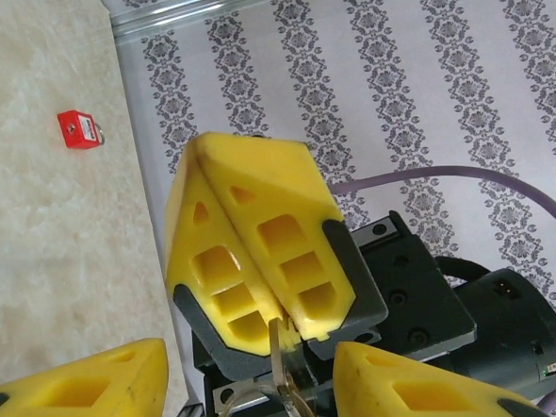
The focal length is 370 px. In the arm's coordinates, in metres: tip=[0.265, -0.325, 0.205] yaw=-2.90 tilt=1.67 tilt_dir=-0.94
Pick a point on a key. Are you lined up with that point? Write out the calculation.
Key: pixel (282, 367)
Spot straight below the gripper: left of the picture
Gap right in the picture ≈ 0.008 m
Gap up in the picture ≈ 0.006 m
Picture right, in the arm's axes = (cos(yaw), sin(yaw)) = (cos(-2.90), sin(-2.90)) = (-0.971, -0.239)
Picture up, in the arm's axes = (-sin(yaw), cos(yaw)) = (0.239, -0.971)
Move = gap right × picture right + gap up × picture up = 0.008 × (-0.971, -0.239) + 0.006 × (0.239, -0.971) = (-0.006, -0.008) m
New position = tip + move = (0.265, -0.325) + (-0.006, -0.008) = (0.259, -0.333) m
Length of the move = √((-0.006)² + (-0.008)²) = 0.010 m
Lined up (within 0.02 m)? 0.010 < 0.02, so yes
